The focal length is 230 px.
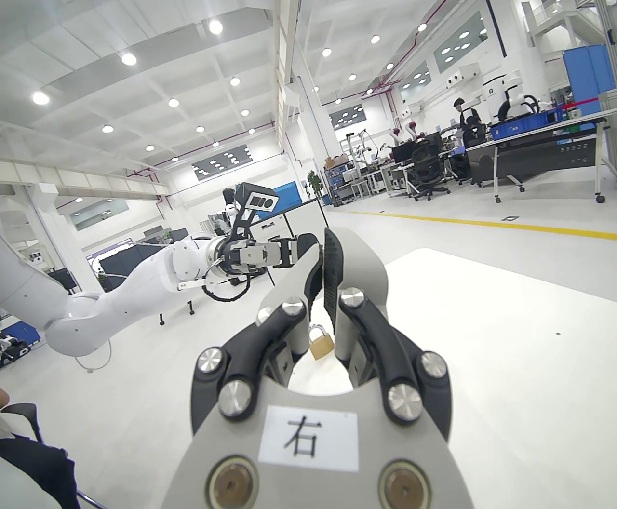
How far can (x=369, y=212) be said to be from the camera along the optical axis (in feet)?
16.341

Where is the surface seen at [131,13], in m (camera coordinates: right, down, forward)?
(-1.959, -2.542, 2.209)

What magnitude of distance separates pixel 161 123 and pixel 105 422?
5.008 meters

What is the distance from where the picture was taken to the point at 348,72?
543.0cm

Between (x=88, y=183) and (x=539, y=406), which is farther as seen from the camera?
(x=88, y=183)

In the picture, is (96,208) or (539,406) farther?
(96,208)

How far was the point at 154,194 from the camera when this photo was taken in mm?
6024

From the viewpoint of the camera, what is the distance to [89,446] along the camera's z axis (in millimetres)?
1496

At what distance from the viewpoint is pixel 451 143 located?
13.846ft

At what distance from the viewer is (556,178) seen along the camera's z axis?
2.486 meters

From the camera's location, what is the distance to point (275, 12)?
2924mm

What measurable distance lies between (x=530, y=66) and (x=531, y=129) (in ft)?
13.605

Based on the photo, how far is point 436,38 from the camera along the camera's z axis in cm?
521.1

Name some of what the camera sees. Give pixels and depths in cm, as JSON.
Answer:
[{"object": "padlock", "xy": [322, 344], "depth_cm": 42.9}]

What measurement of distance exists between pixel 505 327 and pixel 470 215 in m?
2.827

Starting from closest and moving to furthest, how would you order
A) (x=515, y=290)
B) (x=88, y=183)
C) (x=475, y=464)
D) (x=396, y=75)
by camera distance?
(x=475, y=464) < (x=515, y=290) < (x=88, y=183) < (x=396, y=75)

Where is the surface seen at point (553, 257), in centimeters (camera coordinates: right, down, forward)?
(157.5, 9.1, 137.4)

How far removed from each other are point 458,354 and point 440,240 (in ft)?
7.701
